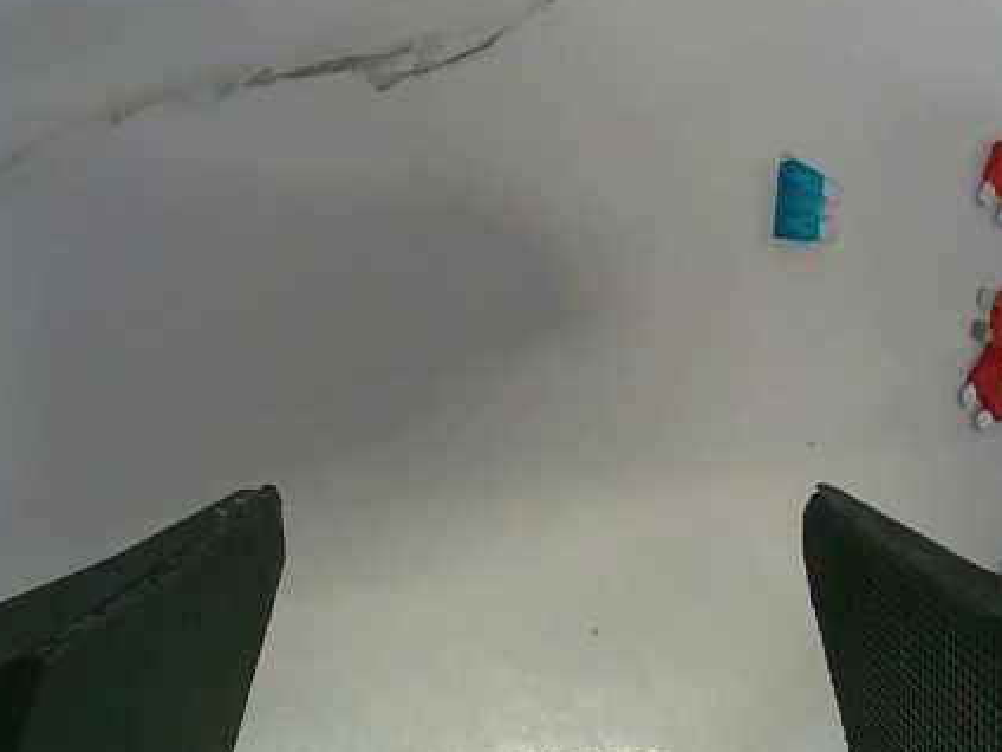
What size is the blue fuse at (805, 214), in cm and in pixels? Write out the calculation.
Physical size ≈ 1.9 cm
Edge pixels: (803, 242), (810, 167)
Apparent size = sqrt((810 - 803)^2 + (242 - 167)^2) = 75 px
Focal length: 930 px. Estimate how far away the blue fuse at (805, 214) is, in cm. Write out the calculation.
Depth = focal length * physical size / apparent size = 930 * 1.9 / 75 = 23.6 cm
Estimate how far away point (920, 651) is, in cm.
9.9
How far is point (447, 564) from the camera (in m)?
0.19
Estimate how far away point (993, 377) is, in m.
0.26
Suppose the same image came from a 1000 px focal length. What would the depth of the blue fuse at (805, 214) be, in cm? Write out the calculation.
Depth = focal length * physical size / apparent size = 1000 * 1.9 / 75 = 25.3 cm
